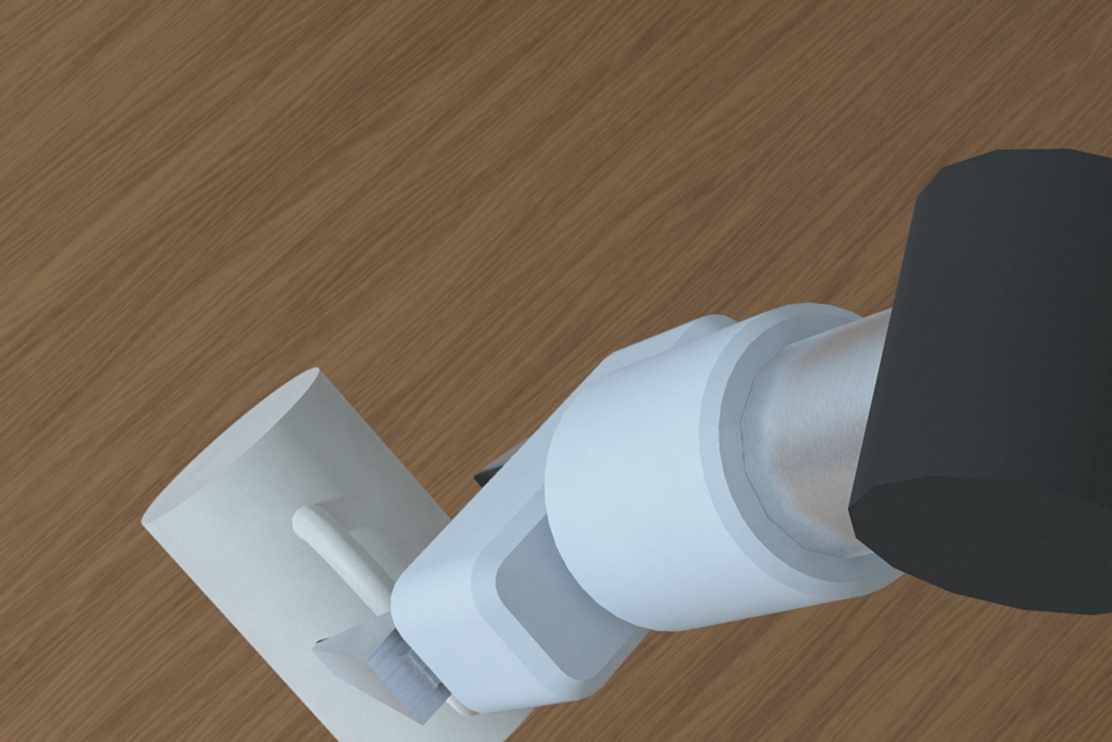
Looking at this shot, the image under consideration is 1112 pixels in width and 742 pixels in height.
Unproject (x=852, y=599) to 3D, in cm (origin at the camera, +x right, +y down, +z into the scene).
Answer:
(20.3, 15.6, 170.1)

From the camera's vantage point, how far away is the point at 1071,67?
187.0 centimetres

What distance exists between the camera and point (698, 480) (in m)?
0.521

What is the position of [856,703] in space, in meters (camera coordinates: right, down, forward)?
(0.201, 0.223, 1.671)

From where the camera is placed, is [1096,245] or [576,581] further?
[576,581]

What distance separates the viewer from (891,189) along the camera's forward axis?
182.9 cm

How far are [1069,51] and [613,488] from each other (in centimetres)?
140.2

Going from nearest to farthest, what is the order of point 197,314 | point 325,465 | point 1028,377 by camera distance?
point 1028,377, point 325,465, point 197,314

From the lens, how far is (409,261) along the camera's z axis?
180.8 centimetres

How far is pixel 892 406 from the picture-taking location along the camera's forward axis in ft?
1.494

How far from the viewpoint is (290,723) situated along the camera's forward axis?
1668 millimetres

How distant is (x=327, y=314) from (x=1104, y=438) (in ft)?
4.529

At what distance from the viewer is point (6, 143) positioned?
1.850 meters

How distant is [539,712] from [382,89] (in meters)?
0.496

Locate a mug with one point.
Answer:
(310, 549)

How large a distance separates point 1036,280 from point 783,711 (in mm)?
1247

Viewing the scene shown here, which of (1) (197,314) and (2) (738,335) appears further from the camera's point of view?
(1) (197,314)

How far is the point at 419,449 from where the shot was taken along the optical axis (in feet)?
5.734
